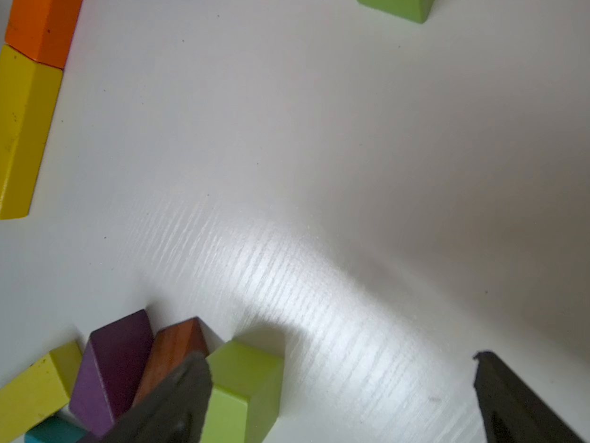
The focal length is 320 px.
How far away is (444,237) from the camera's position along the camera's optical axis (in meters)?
0.119

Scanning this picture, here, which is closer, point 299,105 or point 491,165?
point 491,165

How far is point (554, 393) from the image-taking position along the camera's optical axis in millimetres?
111

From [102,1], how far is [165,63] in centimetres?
5.4

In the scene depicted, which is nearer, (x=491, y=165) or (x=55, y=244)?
(x=491, y=165)

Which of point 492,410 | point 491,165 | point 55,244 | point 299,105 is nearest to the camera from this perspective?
point 492,410

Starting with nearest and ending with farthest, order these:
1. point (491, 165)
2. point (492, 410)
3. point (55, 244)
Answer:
point (492, 410) → point (491, 165) → point (55, 244)

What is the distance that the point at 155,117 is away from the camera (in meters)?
0.166

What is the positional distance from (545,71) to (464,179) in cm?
4.4

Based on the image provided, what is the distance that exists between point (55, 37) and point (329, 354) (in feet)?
0.687

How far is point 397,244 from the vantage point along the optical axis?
0.127 m

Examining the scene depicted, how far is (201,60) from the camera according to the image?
0.152 meters

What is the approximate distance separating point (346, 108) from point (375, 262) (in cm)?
6.1

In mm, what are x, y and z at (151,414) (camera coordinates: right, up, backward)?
(-32, -40, -80)

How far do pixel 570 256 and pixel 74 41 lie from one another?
256mm

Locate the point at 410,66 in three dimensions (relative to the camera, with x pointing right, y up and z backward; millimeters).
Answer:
(46, 57, -116)

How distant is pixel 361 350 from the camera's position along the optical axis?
13.8cm

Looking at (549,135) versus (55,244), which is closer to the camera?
(549,135)

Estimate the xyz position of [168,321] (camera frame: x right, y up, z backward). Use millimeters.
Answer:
(-63, -47, -176)

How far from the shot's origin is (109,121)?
178 mm

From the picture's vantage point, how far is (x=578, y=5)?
0.306ft

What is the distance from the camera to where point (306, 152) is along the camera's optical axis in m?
0.137

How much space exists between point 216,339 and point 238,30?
0.449 ft
